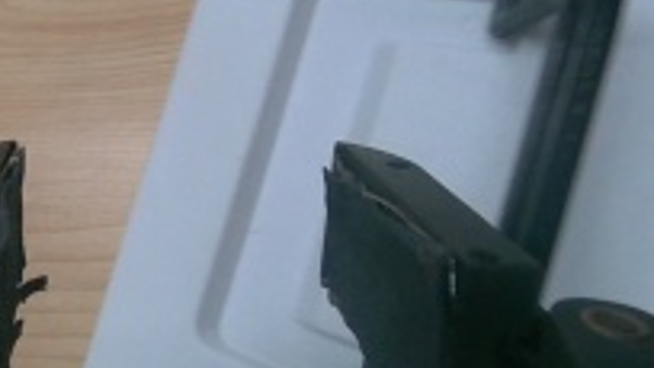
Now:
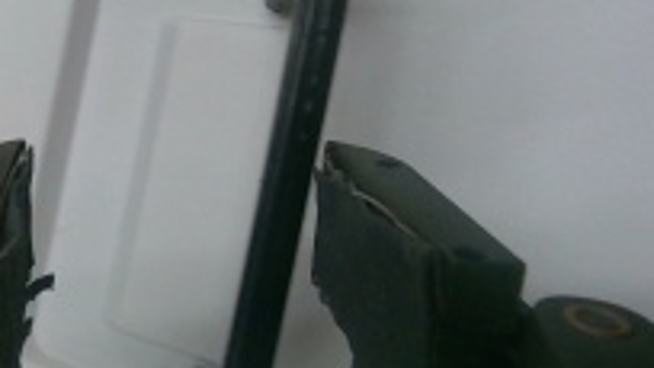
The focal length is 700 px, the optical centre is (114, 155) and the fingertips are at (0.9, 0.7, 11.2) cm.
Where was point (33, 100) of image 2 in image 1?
[239, 111]
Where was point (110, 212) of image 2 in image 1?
[308, 219]
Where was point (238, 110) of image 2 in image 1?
[455, 129]
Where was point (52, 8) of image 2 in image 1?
[265, 25]
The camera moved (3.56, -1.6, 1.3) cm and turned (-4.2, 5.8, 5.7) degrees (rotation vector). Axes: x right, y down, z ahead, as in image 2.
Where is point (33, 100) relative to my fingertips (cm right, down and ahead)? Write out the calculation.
Same point in image 1: (239, 111)
Lens distortion: small
Corrected for the turn = (239, 111) rotated by (4.2, -5.8, -5.7) degrees = (160, 51)
Shift in x = 160 - 33 = 127 px
Pixels from centre = 160 - 114 = 46 px
Depth = (focal length * move right - pixels from centre * move ahead) / shift = (700 * 3.56 - 46 * 1.3) / 127 = (2492 - 59.8) / 127 = 2432.2 / 127 = 19.2 cm
Right of the camera = (x - centre x) * depth / focal length = (33 - 114) * 19.2 / 700 = -2.2 cm
Down from the camera = (y - centre y) * depth / focal length = (100 - 155) * 19.2 / 700 = -1.5 cm
Offset = (right, down, depth) - fingertips = (-2.2, -1.5, 19.2) - (0.9, 0.7, 11.2) = (-3.1, -2.2, 8.0) cm
Would the fingertips close on that exact spot? no
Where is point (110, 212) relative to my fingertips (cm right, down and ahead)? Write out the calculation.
Same point in image 1: (308, 219)
Lens distortion: small
Corrected for the turn = (308, 219) rotated by (4.2, -5.8, -5.7) degrees = (236, 151)
Shift in x = 236 - 110 = 126 px
Pixels from centre = 236 - 114 = 122 px
Depth = (focal length * move right - pixels from centre * move ahead) / shift = (700 * 3.56 - 122 * 1.3) / 126 = (2492 - 158.6) / 126 = 2333.4 / 126 = 18.5 cm
Right of the camera = (x - centre x) * depth / focal length = (110 - 114) * 18.5 / 700 = -0.1 cm
Down from the camera = (y - centre y) * depth / focal length = (212 - 155) * 18.5 / 700 = 1.5 cm
Offset = (right, down, depth) - fingertips = (-0.1, 1.5, 18.5) - (0.9, 0.7, 11.2) = (-1.0, 0.8, 7.3) cm
Would the fingertips close on that exact spot? no
